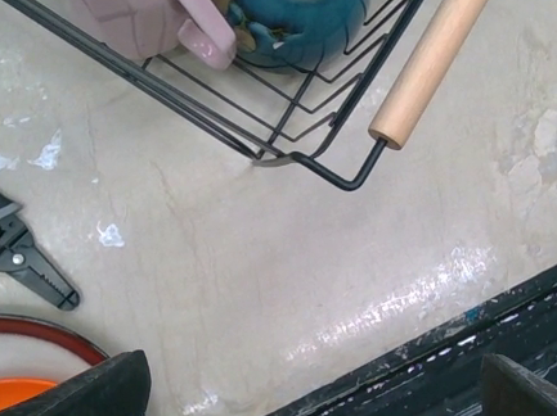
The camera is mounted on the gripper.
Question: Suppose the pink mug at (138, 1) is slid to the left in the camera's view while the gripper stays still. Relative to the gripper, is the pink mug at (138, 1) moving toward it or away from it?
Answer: away from it

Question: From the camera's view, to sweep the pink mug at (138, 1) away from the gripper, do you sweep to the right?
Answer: no

